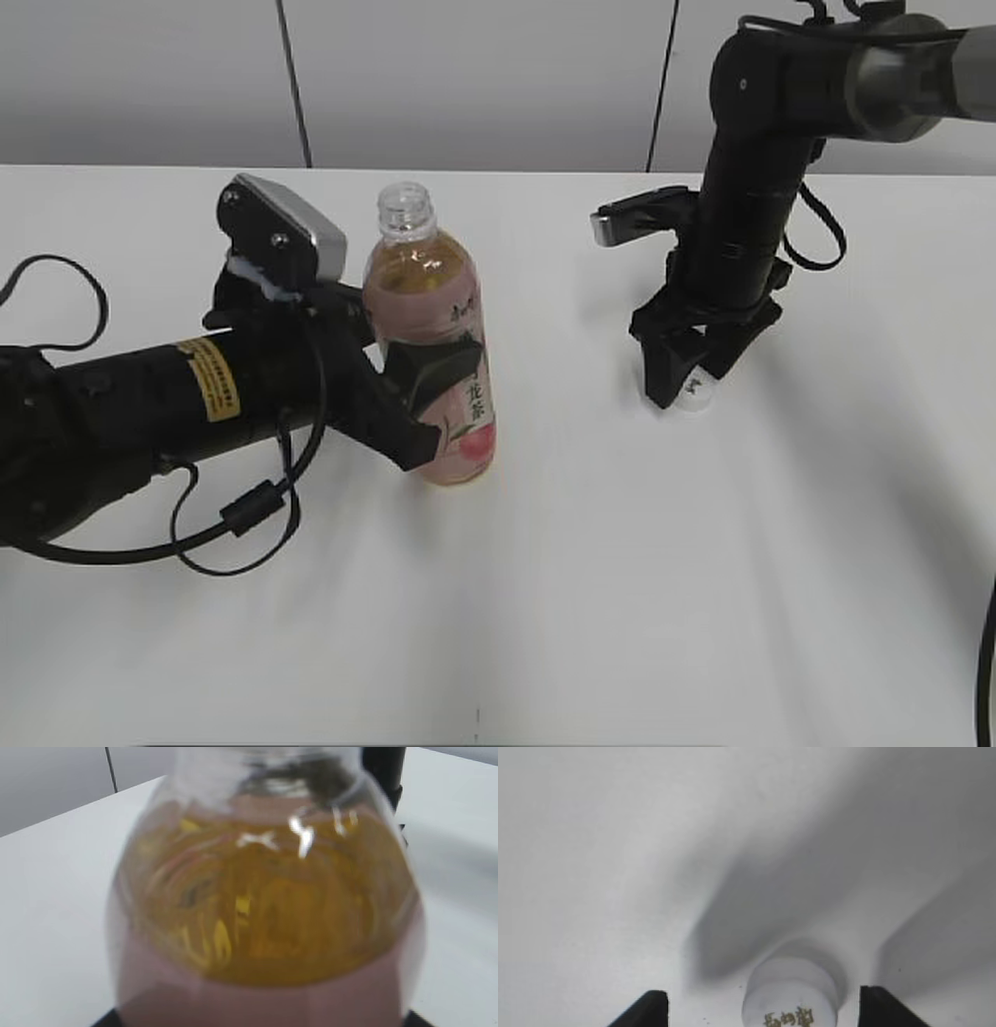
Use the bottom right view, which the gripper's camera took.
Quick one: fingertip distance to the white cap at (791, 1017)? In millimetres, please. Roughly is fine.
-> 17 mm
